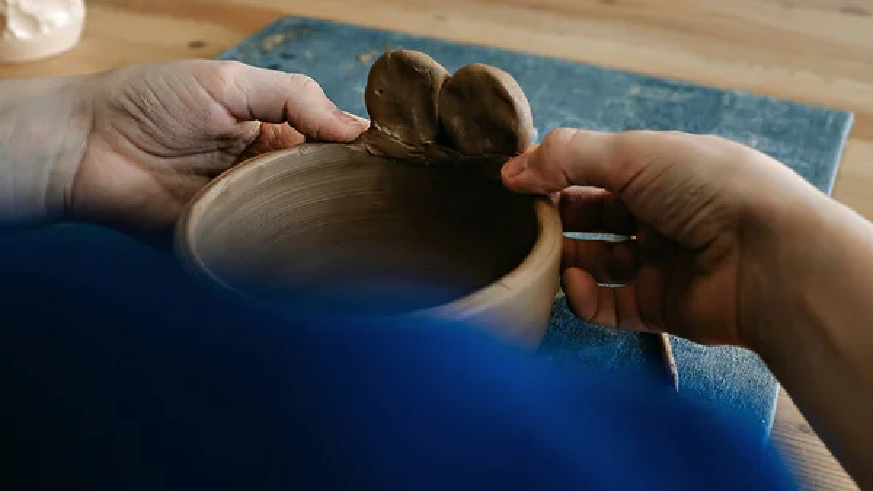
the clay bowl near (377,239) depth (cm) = 61.5
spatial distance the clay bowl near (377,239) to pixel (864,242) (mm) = 211
